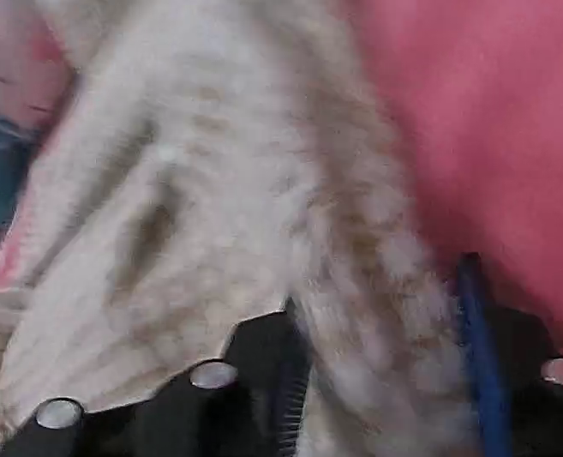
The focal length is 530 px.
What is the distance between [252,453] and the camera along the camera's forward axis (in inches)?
3.14

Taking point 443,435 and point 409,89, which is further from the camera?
point 409,89

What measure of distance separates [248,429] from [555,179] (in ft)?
0.278

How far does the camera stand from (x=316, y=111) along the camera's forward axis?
173 millimetres

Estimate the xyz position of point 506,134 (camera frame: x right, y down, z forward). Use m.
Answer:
(0.056, -0.023, 0.123)

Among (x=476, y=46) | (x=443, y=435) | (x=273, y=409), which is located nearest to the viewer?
(x=273, y=409)

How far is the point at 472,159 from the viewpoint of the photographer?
0.429 feet

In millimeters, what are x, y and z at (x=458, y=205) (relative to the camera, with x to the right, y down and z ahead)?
(46, -6, 132)

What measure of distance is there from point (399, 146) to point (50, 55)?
722mm

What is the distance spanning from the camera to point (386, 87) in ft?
0.547

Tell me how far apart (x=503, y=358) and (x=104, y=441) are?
72mm

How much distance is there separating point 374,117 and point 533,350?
9.8 cm

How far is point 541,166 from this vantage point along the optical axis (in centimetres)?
11.3

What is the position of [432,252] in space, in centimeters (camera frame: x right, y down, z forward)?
(3.8, 0.7, 13.3)

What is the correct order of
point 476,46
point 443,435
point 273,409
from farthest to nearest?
point 476,46 → point 443,435 → point 273,409

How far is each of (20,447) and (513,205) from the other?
0.117 m

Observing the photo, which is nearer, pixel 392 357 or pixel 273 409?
pixel 273 409

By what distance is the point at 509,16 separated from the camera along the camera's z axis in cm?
13.2

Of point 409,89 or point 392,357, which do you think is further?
point 409,89

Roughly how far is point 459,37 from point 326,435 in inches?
4.64

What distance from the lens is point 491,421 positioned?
81 millimetres

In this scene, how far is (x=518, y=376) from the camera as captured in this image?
0.083 meters

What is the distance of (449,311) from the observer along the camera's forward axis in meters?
0.122
